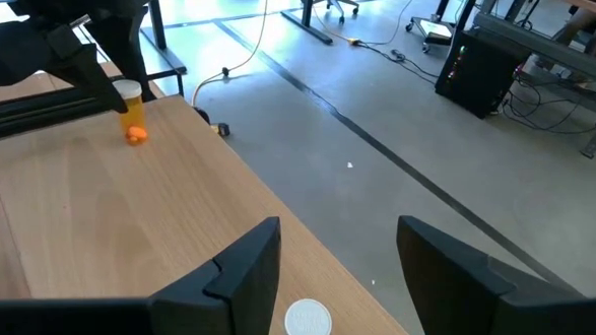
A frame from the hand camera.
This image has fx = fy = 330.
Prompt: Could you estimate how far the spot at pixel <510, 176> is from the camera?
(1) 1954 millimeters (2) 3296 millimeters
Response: (1) 1954 millimeters

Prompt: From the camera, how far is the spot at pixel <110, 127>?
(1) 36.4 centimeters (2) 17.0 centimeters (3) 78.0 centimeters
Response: (1) 36.4 centimeters

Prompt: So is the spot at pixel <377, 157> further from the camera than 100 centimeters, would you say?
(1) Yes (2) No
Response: (1) Yes

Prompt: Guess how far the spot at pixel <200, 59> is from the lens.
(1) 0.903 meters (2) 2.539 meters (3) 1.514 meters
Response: (2) 2.539 meters

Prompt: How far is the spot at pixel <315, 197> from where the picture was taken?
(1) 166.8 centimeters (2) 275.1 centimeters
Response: (1) 166.8 centimeters

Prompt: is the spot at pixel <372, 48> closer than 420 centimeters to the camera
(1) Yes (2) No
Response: (1) Yes

